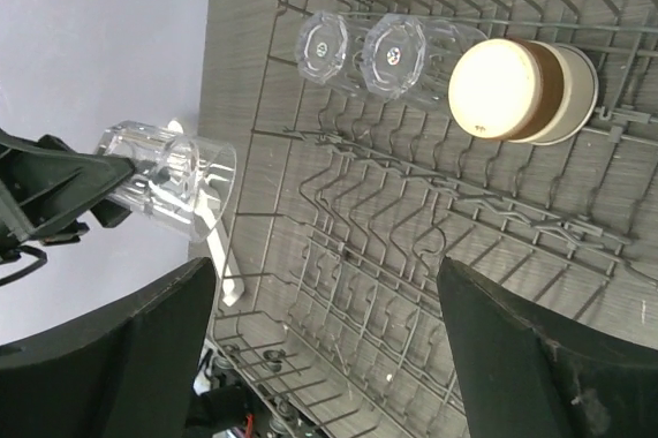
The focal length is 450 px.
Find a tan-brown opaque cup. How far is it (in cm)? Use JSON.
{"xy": [517, 90], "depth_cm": 28.4}
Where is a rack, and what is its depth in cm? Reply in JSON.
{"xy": [362, 191], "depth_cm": 51.6}
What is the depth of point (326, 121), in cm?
56.0
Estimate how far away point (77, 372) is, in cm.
7.1
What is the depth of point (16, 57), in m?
0.69
